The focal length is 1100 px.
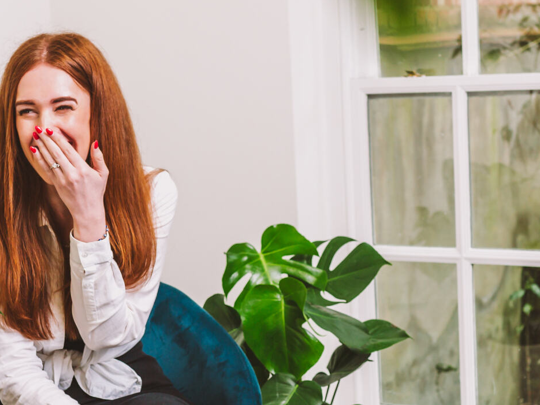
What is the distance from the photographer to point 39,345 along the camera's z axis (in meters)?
2.07

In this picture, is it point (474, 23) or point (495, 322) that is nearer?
point (474, 23)

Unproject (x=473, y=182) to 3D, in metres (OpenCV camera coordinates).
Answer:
(0.53, -0.05, 2.89)

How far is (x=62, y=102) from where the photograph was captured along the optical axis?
2.04 meters

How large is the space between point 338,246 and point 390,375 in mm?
656

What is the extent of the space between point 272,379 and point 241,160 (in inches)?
24.5

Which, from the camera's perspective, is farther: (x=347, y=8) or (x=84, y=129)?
(x=84, y=129)

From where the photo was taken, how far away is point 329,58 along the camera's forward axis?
4.39 feet

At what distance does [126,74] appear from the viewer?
2.28m

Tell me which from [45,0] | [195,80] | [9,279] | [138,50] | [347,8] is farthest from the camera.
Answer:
[195,80]

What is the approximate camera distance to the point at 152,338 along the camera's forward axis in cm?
237

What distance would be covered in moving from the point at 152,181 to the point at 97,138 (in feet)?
0.61

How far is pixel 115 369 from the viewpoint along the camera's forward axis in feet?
6.91

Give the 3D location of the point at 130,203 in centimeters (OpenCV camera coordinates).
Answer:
(-27, 0, 213)

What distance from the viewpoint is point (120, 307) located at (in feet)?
6.65

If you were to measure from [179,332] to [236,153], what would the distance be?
616 mm

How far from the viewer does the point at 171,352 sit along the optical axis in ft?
7.72

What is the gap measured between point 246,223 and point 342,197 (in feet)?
0.99

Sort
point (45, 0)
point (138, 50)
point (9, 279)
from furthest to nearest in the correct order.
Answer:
1. point (9, 279)
2. point (138, 50)
3. point (45, 0)

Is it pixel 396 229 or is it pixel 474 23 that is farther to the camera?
pixel 396 229

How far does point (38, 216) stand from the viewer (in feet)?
6.89

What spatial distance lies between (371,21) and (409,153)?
2786 mm

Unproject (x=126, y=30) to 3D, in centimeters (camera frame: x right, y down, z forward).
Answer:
(-9, -11, 73)
